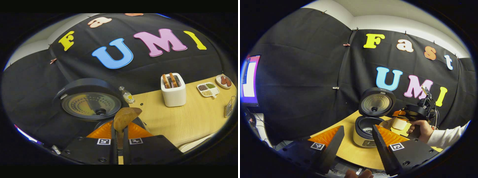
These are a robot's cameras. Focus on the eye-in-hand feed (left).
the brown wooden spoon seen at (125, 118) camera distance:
108 mm
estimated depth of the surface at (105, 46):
532 mm
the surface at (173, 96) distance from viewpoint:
291 mm
